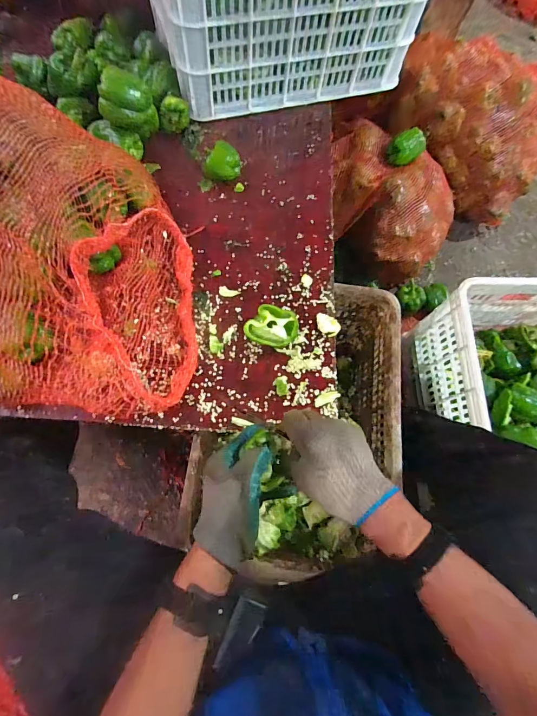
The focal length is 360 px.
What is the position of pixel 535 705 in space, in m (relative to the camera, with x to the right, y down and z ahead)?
(0.207, 0.269, 0.276)

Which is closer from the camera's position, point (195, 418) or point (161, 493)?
point (195, 418)

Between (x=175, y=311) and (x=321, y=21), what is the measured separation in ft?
1.98

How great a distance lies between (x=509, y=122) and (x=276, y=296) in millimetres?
791

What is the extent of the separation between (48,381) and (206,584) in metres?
0.31

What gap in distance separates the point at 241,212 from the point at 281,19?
0.34 metres

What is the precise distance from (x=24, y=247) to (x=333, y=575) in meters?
0.60

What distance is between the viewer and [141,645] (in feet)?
1.11

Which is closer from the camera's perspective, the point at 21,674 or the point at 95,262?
the point at 21,674

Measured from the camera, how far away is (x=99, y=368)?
1.657 ft

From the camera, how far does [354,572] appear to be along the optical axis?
0.45 meters

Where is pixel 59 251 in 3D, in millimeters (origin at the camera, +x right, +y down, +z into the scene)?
(-323, -164, 550)

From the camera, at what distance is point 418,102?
0.89m

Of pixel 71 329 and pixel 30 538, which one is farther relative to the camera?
pixel 71 329

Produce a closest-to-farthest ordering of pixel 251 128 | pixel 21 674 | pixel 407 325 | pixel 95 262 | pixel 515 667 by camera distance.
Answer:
pixel 515 667 → pixel 21 674 → pixel 95 262 → pixel 251 128 → pixel 407 325

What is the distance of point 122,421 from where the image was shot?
52.7cm

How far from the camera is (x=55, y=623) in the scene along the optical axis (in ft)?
1.30

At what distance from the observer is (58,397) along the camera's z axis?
475 mm

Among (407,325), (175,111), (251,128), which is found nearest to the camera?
(175,111)

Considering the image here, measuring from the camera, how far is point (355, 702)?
1.043ft

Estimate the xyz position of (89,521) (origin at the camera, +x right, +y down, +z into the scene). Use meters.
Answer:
(-0.217, 0.198, 0.431)

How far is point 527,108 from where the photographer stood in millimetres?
865

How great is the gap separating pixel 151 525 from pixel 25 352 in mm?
511
